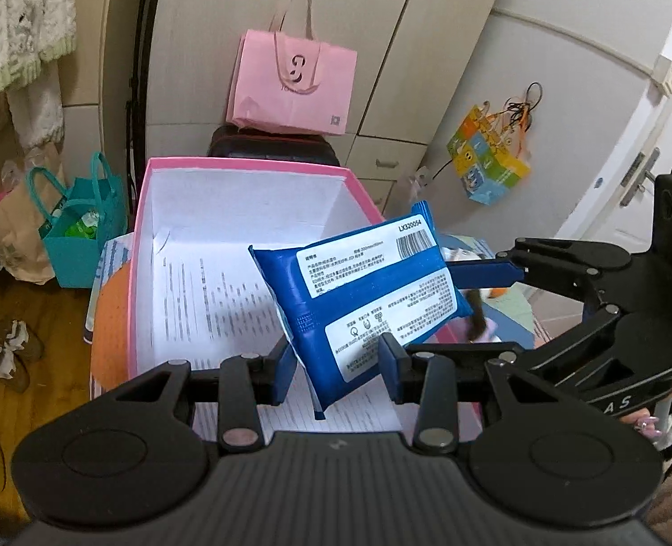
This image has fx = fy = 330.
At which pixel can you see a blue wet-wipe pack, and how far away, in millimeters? column 359, row 309, 164 millimetres
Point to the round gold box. No round gold box in view.
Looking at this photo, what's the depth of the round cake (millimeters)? Can't see any round cake.
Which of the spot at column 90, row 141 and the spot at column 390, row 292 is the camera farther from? The spot at column 90, row 141.
